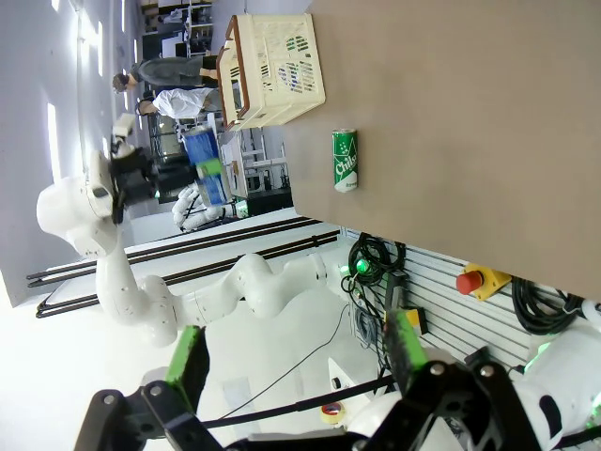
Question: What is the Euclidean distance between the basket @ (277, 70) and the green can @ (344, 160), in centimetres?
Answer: ~27.7 cm

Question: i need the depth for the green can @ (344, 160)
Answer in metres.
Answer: ~0.711 m

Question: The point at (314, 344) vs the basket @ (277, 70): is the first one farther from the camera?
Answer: Yes

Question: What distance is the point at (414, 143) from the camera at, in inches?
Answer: ~21.2 in

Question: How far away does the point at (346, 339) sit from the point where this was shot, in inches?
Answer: ~85.0 in

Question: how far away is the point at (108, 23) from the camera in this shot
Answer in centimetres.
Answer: ~464.2 cm

